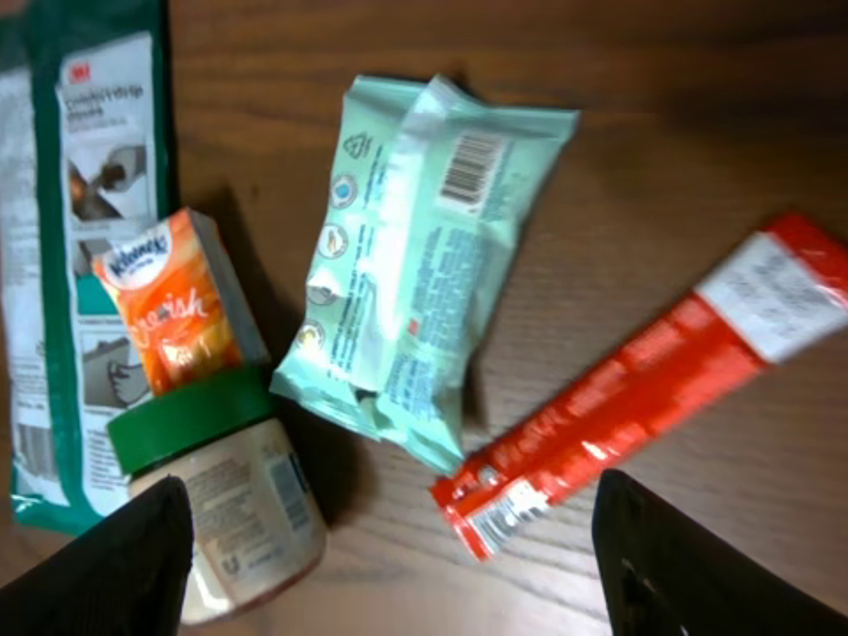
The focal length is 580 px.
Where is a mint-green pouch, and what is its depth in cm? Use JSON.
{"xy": [446, 158], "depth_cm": 19.3}
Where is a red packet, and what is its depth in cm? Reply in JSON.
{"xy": [790, 290], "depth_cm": 16.6}
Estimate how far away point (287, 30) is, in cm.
24.2
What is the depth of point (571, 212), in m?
0.197
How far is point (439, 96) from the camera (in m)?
0.199
